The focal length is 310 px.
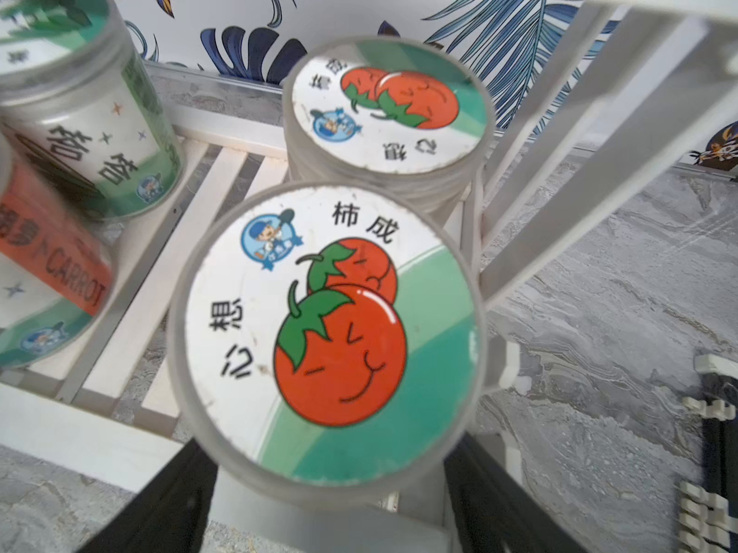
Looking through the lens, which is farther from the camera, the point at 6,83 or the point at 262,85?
the point at 262,85

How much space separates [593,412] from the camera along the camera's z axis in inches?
12.26

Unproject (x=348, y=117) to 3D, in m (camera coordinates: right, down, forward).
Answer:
(-0.008, -0.056, 0.115)

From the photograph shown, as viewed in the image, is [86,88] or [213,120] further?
[213,120]

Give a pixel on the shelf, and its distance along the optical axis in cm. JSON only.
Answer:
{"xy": [50, 432], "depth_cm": 11.9}

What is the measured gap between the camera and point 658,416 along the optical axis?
31.4 cm

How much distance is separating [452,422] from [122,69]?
0.640 feet

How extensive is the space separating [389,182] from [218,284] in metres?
0.065

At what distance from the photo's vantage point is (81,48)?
0.383 feet

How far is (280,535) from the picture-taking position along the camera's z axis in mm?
120

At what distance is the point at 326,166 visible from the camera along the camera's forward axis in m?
0.110

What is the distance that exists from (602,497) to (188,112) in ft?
1.415

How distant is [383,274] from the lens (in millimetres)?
88

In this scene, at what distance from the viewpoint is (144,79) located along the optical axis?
0.152 metres

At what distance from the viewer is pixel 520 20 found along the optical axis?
378mm

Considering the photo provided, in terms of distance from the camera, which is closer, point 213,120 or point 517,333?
point 213,120

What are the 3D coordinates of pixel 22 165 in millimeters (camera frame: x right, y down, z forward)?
(-140, -42, 109)

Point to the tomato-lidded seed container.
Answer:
(326, 330)

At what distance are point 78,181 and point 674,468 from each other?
47.4 centimetres
